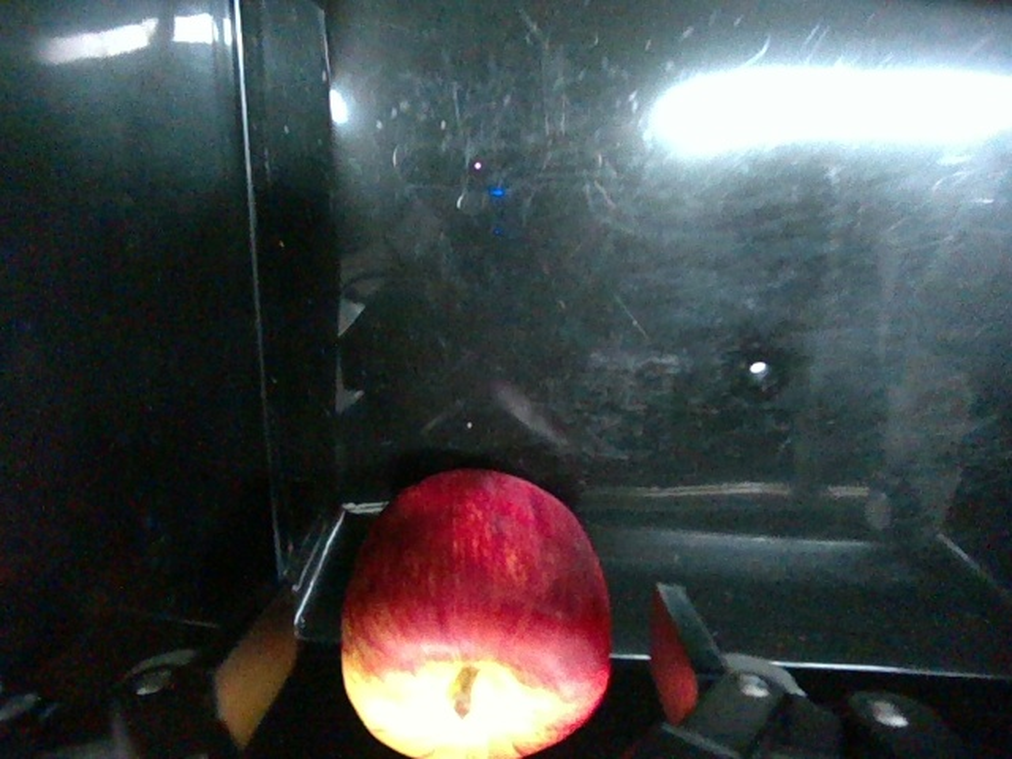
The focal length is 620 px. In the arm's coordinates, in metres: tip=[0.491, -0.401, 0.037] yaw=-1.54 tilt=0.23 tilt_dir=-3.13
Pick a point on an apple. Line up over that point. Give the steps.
Apple: pixel (476, 620)
Where the gripper would land: (472, 617)
Offset right in the image: about 0.003 m
Offset up in the image: about 0.018 m
Image right, in the arm's axes = (cos(yaw), sin(yaw)) = (cos(-1.54), sin(-1.54)) = (0.031, -1.000)
Image up, in the arm's axes = (-sin(yaw), cos(yaw)) = (1.000, 0.031)
Move = offset right * image right + offset up * image up = 0.003 * (0.031, -1.000) + 0.018 * (1.000, 0.031) = (0.018, -0.002) m
Goal = tip + move = (0.491, -0.401) + (0.018, -0.002) = (0.509, -0.403) m
Distance to move = sqrt(0.018^2 + (-0.002)^2) = 0.018 m
Lined up already (within 0.02 m)? 0.018 < 0.02, so yes
